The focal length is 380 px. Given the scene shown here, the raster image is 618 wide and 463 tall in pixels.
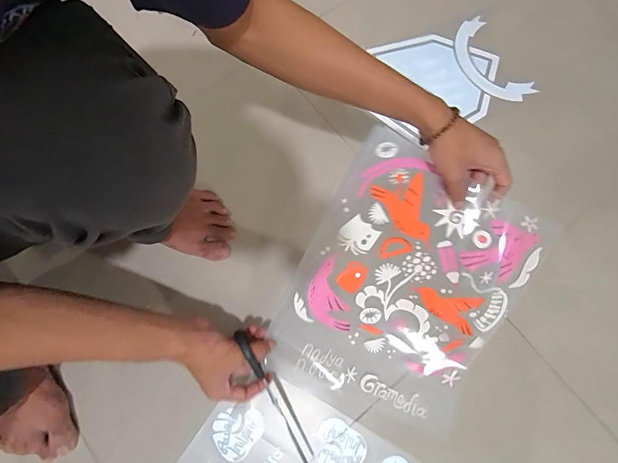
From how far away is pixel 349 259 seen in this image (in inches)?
20.97

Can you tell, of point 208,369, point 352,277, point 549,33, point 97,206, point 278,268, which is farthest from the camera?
point 549,33

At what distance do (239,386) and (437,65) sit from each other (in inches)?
26.24

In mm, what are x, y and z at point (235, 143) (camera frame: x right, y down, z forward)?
(-131, -159, 664)

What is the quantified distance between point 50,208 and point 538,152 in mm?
755

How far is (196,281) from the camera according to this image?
1.972 feet

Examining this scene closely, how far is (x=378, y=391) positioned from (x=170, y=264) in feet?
1.227

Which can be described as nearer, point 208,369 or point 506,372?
point 208,369

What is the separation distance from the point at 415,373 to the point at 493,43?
2.562ft

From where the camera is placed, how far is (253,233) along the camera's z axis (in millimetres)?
619

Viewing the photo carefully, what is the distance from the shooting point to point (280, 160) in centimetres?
66.5

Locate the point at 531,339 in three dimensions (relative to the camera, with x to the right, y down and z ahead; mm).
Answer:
(341, 164, 584)

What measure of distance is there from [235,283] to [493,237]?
38.2 cm

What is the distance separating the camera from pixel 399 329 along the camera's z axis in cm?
55.7

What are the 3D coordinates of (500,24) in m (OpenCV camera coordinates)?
(0.444, -0.482, 0.849)

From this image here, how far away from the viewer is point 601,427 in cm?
56.2

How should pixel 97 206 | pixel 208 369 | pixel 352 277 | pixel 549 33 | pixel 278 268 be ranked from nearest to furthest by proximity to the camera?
pixel 97 206, pixel 208 369, pixel 352 277, pixel 278 268, pixel 549 33

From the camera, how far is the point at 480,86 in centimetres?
69.4

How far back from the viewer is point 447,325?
0.552 meters

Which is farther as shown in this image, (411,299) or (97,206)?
(411,299)

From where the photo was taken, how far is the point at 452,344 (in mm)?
559

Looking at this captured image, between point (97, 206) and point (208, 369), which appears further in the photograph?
point (208, 369)

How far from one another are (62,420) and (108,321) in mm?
228
